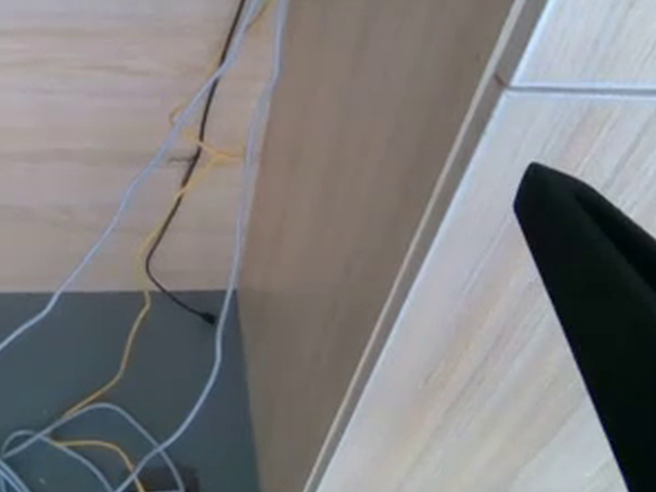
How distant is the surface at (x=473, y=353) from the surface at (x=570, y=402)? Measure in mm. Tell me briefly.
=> About 132 millimeters apart.
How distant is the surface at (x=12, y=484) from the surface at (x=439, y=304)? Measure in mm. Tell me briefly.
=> About 731 millimeters apart.
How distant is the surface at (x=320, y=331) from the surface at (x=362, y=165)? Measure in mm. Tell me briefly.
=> About 203 millimeters apart.
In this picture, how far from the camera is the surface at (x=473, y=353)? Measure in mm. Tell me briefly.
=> Depth: 631 millimeters.
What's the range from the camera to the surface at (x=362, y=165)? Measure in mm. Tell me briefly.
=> Approximately 640 millimeters.
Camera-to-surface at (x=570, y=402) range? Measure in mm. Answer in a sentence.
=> Its depth is about 710 millimeters.
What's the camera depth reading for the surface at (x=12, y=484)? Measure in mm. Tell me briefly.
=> 1004 millimeters, roughly.
